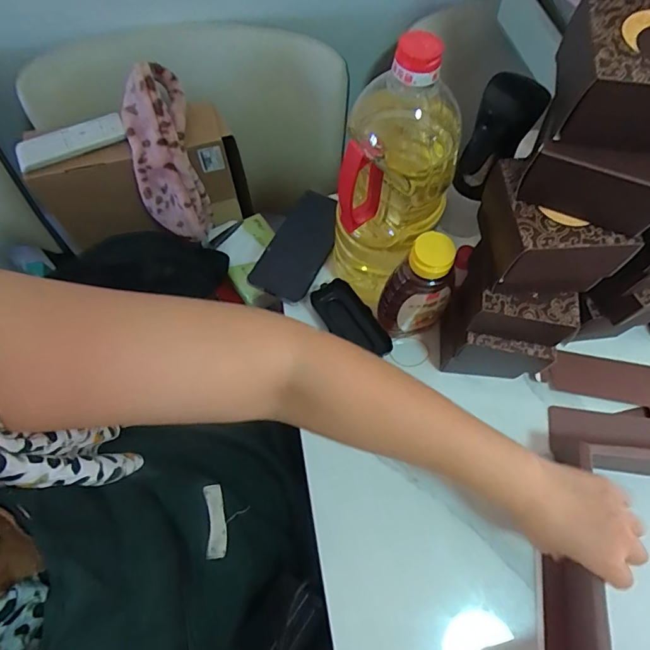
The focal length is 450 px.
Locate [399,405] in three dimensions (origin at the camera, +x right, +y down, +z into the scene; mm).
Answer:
(57, 61, 339)

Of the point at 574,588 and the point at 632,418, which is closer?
the point at 574,588

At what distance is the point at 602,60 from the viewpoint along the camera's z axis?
0.258 m

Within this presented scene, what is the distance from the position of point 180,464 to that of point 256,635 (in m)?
0.184

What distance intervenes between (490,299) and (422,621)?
0.322 m

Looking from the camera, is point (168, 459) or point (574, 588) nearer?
point (574, 588)

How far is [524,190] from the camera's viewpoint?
325 mm

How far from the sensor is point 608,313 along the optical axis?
43.1cm

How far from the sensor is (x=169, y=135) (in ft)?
1.865

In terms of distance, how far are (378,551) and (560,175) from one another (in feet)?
1.287

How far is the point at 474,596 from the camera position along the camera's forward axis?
43.5cm

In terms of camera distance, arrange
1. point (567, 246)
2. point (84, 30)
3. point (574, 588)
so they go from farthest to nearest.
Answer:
point (84, 30) > point (574, 588) > point (567, 246)

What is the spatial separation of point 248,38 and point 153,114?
0.757 ft

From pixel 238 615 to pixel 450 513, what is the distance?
23.3cm

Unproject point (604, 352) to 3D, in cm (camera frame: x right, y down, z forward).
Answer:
(32.8, 3.2, 52.5)

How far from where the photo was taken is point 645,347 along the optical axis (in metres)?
0.530

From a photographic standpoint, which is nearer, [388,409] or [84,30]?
[388,409]

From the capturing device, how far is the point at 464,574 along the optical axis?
1.457 ft

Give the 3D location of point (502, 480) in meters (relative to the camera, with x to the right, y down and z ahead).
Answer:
(0.139, 0.122, 0.351)

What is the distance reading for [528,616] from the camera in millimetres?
417

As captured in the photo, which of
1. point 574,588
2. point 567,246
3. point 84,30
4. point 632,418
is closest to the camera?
point 567,246

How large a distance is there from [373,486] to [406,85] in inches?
15.13

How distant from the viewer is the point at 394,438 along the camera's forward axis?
0.346m
